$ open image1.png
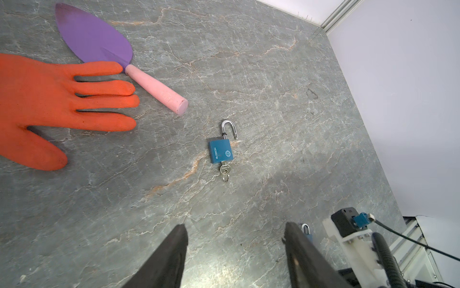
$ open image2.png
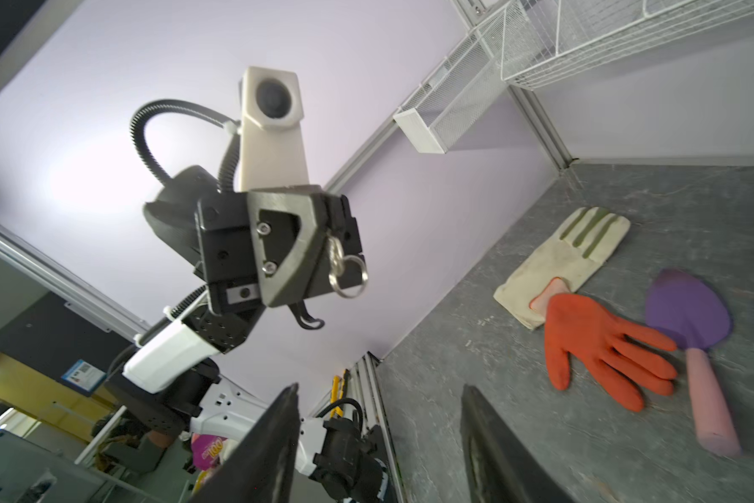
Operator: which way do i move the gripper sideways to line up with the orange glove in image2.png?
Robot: Right.
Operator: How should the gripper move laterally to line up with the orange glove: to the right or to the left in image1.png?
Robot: Left.
